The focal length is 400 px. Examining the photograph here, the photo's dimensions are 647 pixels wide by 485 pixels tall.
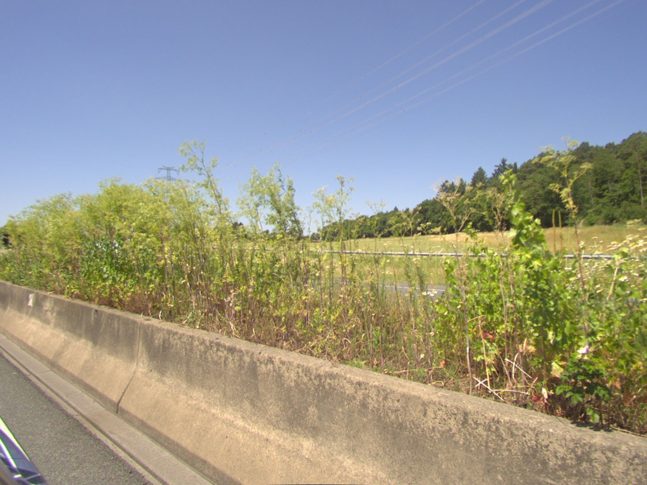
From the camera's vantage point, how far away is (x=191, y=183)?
162 inches

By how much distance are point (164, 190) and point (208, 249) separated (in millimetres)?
702

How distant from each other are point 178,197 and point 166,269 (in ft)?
2.71

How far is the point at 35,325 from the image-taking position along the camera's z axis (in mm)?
6148

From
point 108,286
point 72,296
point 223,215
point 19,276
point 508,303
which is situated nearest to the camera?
point 223,215

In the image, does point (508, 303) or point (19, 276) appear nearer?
point (19, 276)

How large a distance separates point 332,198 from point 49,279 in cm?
623

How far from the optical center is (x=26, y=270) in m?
7.88

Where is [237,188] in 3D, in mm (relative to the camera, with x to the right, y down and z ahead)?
(-898, -543, 4183)

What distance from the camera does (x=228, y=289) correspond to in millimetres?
4421

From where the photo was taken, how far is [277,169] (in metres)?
4.34

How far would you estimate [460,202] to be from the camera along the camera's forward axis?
200 cm

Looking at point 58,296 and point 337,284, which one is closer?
point 337,284

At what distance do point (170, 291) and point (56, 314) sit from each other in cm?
242

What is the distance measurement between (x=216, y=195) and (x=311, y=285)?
121 centimetres

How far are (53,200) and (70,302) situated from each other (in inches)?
161

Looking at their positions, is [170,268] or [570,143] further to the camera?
[170,268]

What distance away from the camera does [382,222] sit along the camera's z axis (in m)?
2.17

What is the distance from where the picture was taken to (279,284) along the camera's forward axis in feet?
12.7

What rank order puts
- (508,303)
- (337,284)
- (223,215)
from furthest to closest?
(508,303)
(337,284)
(223,215)

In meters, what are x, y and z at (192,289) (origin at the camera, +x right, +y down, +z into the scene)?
(-1.40, 0.49, 4.32)

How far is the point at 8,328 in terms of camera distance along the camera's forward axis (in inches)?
275

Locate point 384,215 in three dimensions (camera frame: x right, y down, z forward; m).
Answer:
(0.33, -0.14, 2.18)
